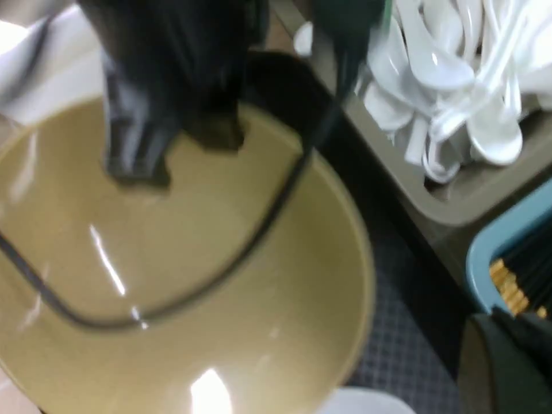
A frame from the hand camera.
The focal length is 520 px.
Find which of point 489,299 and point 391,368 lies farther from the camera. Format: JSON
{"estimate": "point 391,368"}

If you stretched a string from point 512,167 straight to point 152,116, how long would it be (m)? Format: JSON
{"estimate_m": 0.264}

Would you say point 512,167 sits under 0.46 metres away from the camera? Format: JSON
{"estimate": true}

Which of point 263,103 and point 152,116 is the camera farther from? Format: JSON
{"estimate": "point 263,103"}

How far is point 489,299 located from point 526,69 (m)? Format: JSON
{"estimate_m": 0.182}

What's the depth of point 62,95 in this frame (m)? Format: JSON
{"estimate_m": 0.366}

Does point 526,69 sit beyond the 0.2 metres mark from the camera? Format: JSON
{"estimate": true}

